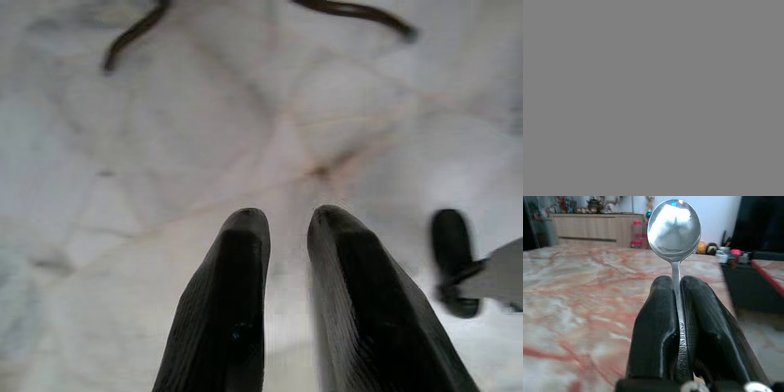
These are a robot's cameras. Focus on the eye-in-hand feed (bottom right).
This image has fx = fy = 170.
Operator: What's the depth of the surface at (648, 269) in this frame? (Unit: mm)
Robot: about 570 millimetres
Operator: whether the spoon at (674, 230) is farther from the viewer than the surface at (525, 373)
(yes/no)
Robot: no
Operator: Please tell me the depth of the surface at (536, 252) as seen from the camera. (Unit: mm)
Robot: about 765 millimetres
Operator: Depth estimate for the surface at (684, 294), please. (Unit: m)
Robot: about 0.084 metres
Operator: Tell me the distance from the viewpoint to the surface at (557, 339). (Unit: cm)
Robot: about 23.8 centimetres
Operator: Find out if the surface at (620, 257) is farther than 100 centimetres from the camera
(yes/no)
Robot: no
